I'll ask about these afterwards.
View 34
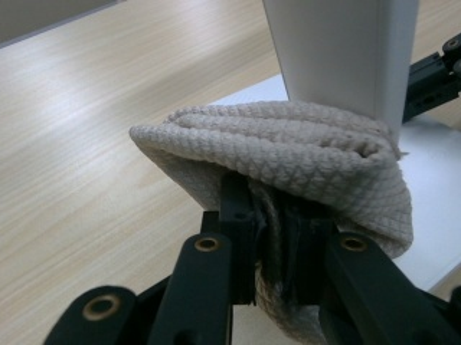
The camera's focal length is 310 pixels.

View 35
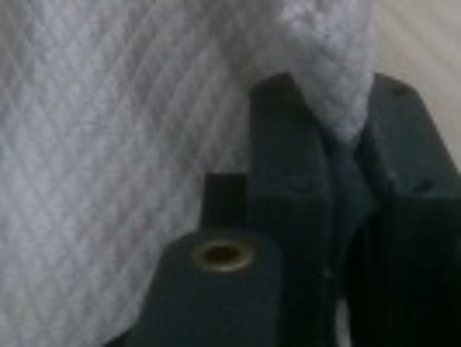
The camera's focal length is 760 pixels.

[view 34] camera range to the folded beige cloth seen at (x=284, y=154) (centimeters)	8.1
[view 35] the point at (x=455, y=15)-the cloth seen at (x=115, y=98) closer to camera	cloth seen at (x=115, y=98)
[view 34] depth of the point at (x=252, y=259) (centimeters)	7.7
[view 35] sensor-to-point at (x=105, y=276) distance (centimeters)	9.8
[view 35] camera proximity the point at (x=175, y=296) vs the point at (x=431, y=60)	point at (x=175, y=296)
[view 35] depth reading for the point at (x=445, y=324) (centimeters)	7.4
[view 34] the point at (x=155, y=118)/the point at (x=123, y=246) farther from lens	point at (x=155, y=118)
